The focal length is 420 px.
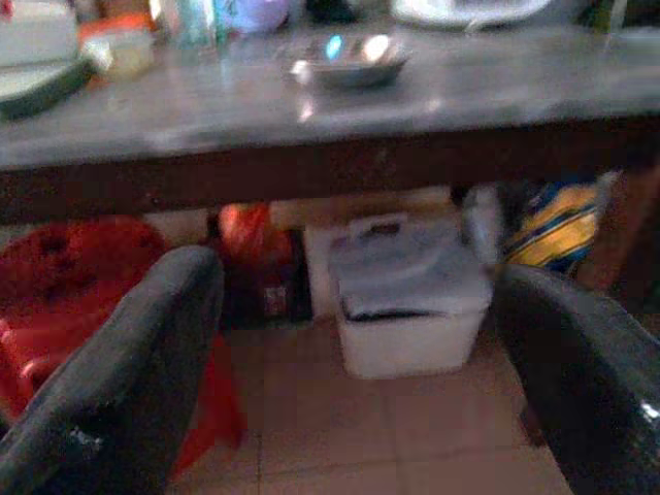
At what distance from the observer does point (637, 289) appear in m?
0.571

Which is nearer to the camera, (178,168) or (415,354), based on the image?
(178,168)

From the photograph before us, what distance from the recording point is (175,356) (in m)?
0.072

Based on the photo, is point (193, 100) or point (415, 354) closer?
point (193, 100)

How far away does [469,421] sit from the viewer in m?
0.907

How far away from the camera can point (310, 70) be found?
0.417 metres

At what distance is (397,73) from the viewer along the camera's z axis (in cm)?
43.0

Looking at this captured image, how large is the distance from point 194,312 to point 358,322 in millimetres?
809

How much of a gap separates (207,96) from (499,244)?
2.536ft

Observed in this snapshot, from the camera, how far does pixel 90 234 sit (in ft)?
2.347

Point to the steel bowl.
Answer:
(347, 64)

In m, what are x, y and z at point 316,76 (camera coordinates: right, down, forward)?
(-0.019, -0.170, 0.420)

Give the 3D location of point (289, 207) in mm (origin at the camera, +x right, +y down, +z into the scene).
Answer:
(-104, -89, 962)

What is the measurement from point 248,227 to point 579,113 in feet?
2.527

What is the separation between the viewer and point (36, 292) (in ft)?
2.002

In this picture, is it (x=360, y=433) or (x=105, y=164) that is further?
(x=360, y=433)

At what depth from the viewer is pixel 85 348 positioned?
6.4 centimetres

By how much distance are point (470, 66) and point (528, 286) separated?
475 mm
